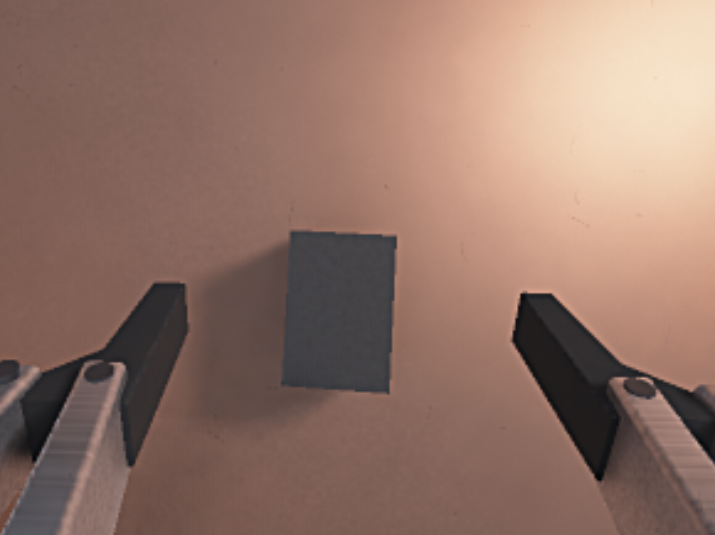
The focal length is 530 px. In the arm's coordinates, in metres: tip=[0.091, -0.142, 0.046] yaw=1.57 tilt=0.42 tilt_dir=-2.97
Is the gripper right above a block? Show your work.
Block: pixel (339, 311)
Spot straight below the gripper: (350, 290)
Gap right in the picture ≈ -0.004 m
Gap up in the picture ≈ -0.007 m
Picture right, in the arm's axes = (cos(yaw), sin(yaw)) = (cos(1.57), sin(1.57)) = (0.001, 1.000)
Picture up, in the arm's axes = (-sin(yaw), cos(yaw)) = (-1.000, 0.001)
Move = gap right · picture right + gap up · picture up = -0.004 · (0.001, 1.000) + (-0.007) · (-1.000, 0.001) = (0.007, -0.004) m
New position = tip + move = (0.091, -0.142) + (0.007, -0.004) = (0.098, -0.146) m
Distance to move = √(0.007² + (-0.004)²) = 0.008 m
Lined up (within 0.02 m)? 0.008 < 0.02, so yes
